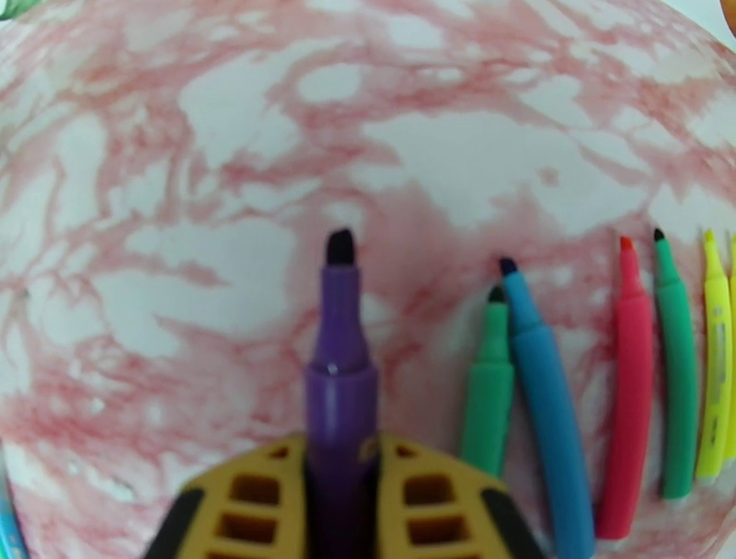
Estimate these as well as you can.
Question: At what distance from the camera does the spot at 438,48 appear?
a: 16.2 centimetres b: 23.7 centimetres
Answer: a

Question: So how far away from us is the spot at 615,410 in this picture?
a: 10.5 centimetres b: 21.6 centimetres c: 5.1 centimetres d: 2.5 centimetres
Answer: a

Question: Could you work out the distance between the spot at 327,95 and the spot at 609,67?
a: 28.6 centimetres b: 16.8 centimetres c: 48.5 centimetres d: 82.4 centimetres
Answer: b

Question: nearer the camera? the spot at 474,263 or the spot at 344,328
a: the spot at 474,263 b: the spot at 344,328
Answer: b

Question: Measure the straight-line distance from the spot at 615,410 to the spot at 344,328.
a: 11.3 centimetres b: 21.2 centimetres
Answer: a

